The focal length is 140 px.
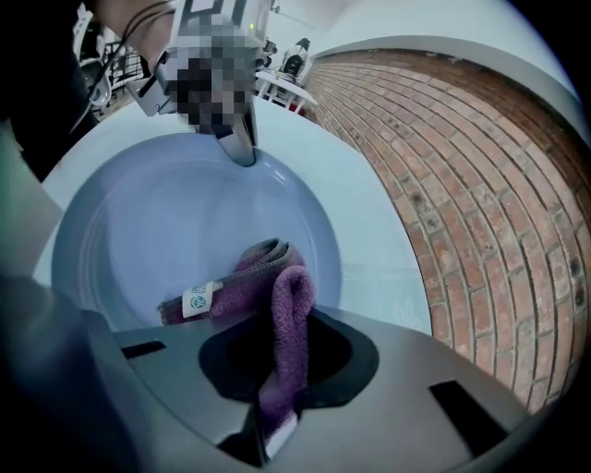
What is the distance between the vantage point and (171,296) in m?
0.083

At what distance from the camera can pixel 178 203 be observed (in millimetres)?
110

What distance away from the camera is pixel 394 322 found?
17.9 cm

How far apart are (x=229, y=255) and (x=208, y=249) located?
19 millimetres

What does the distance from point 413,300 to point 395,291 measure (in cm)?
8.9

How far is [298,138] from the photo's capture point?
30.8cm

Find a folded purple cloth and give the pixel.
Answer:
(273,274)

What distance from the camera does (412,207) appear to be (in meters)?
0.371

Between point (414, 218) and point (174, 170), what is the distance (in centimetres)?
56.3

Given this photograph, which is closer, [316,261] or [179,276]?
[179,276]

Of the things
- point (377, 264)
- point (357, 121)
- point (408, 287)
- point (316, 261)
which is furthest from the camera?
point (357, 121)

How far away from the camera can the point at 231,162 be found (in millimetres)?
144

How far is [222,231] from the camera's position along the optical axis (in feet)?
0.399

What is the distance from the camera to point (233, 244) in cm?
12.2

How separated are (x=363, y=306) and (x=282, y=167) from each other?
20.6cm

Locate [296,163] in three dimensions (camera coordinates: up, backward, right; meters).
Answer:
(0.129, -0.242, 0.005)

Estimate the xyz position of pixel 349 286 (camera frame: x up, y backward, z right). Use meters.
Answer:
(-0.069, -0.167, 0.071)

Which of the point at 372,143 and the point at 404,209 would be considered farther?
the point at 372,143
